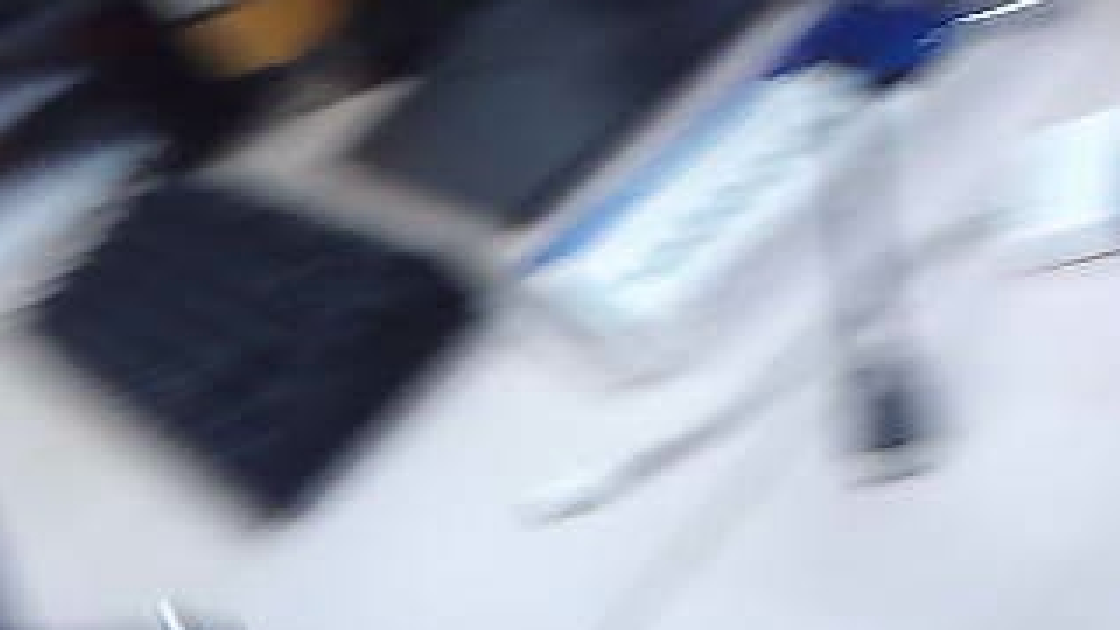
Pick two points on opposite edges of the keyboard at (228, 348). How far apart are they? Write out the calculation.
True size ≈ 12.1 cm
Endpoints: (166, 430), (323, 224)
Size in the image = √((323 - 166)² + (430 - 224)²) = 259 px
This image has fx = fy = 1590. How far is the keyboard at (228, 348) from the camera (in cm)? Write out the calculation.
Distance = focal length × true size / size in the image = 1590 × 12.1 / 259 = 74.3 cm
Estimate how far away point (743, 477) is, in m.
0.528
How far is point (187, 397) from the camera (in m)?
0.735
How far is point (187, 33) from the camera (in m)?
1.033
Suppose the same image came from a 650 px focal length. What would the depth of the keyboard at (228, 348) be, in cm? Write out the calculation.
Distance = focal length × true size / size in the image = 650 × 12.1 / 259 = 30.4 cm
